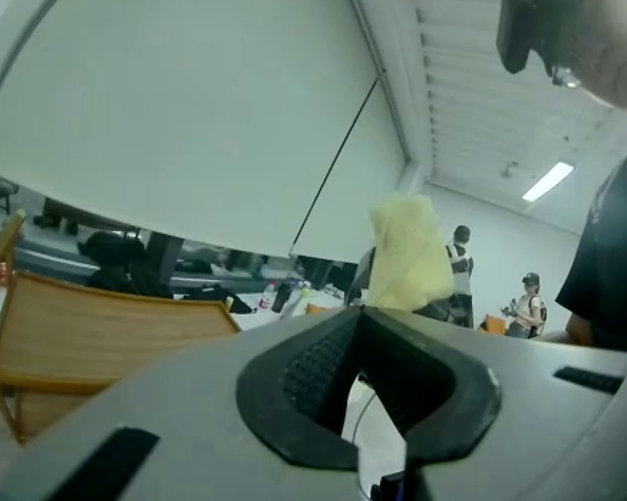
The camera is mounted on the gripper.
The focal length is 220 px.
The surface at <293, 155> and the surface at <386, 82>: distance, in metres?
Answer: My estimate is 1.262 metres.
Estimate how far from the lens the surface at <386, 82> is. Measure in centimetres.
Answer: Its depth is about 153.2 centimetres.
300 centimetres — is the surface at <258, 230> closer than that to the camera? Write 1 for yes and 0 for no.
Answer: 1
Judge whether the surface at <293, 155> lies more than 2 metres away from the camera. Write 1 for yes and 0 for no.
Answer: 0
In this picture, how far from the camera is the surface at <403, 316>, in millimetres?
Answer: Close to 97 millimetres.
